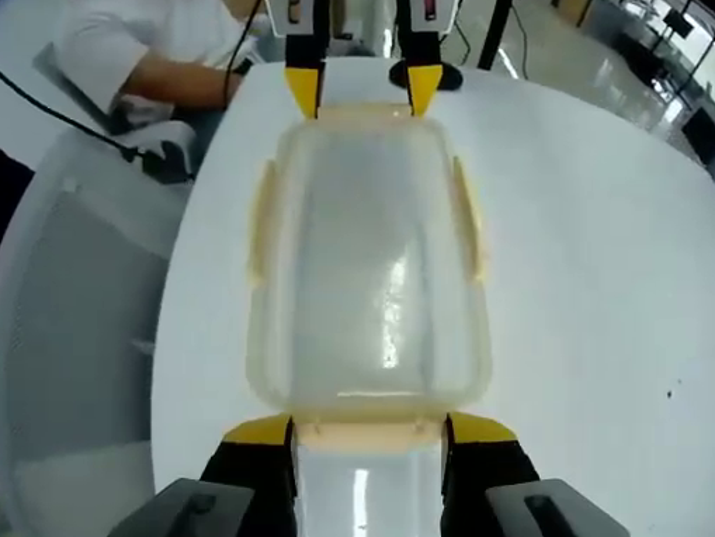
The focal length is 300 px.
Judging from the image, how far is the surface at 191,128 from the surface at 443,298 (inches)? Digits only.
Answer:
23.5
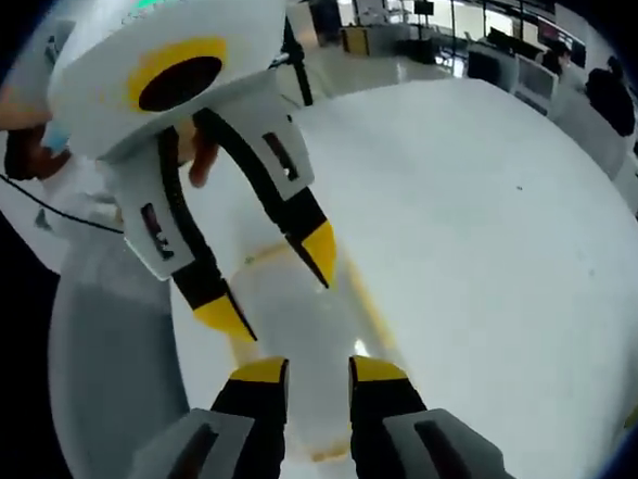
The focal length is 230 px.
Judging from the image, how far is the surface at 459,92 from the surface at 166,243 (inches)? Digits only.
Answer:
33.0
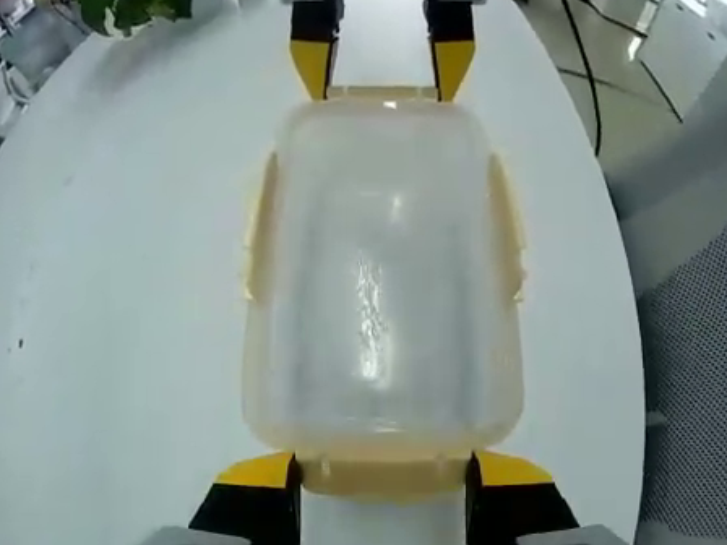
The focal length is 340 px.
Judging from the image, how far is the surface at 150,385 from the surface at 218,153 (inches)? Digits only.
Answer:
8.2
